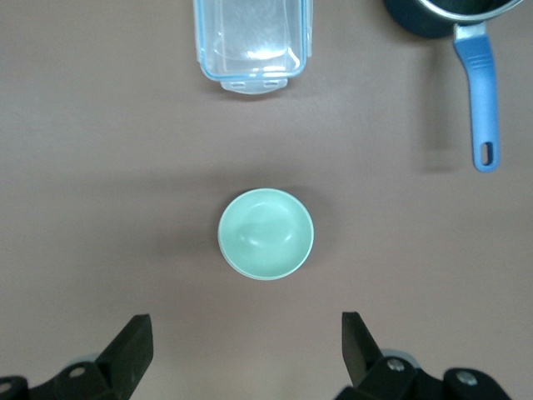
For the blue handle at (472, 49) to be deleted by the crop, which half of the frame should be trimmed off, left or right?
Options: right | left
right
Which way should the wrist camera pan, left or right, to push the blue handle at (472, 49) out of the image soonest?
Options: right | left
left
